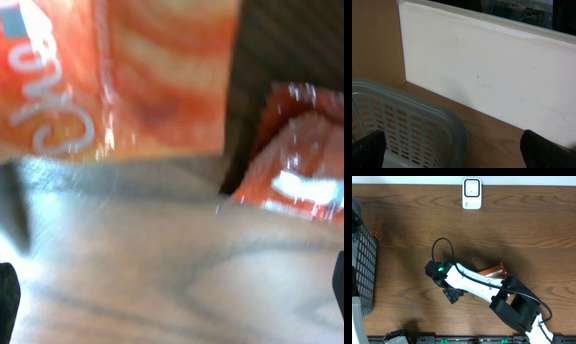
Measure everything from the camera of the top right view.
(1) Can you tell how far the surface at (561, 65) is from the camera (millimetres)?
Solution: About 459 mm.
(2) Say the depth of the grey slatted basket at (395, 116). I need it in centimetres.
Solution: About 33 cm.
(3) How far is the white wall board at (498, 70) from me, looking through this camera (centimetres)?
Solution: About 54 cm.
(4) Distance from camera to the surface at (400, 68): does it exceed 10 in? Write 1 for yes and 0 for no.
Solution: 1
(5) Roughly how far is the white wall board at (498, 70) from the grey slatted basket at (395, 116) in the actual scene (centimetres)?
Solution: About 36 cm.
